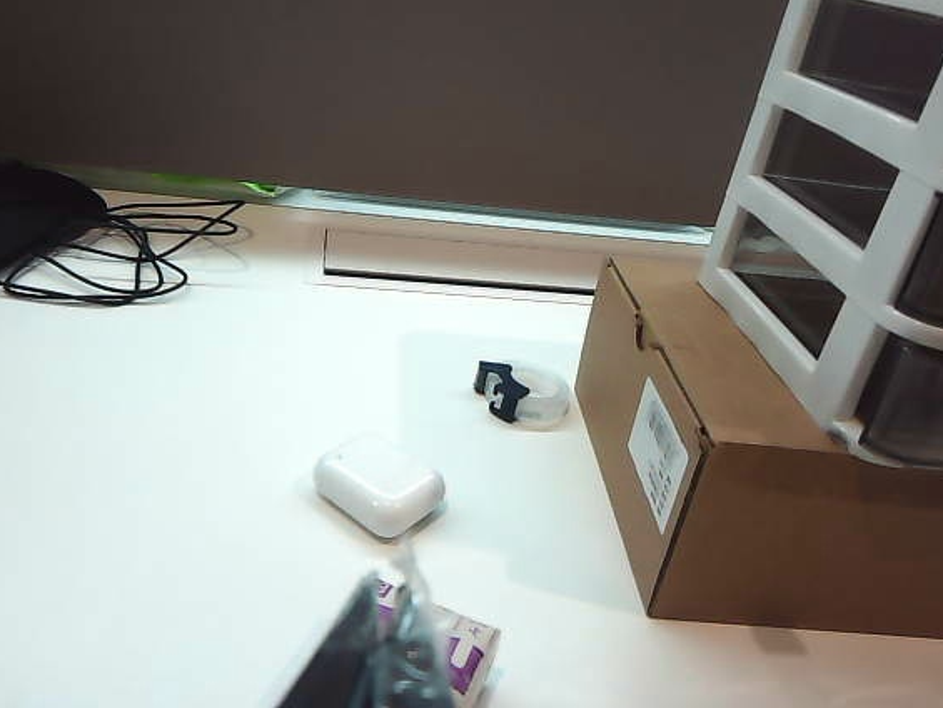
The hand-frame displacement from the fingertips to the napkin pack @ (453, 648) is 0.6cm right, 13.9cm down and 10.0cm forward.
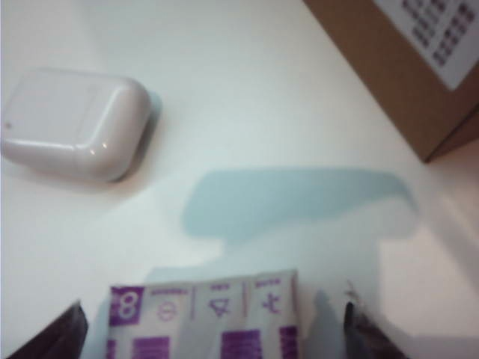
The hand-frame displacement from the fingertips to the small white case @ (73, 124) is 5.2cm left, 3.8cm up and 5.0cm forward.
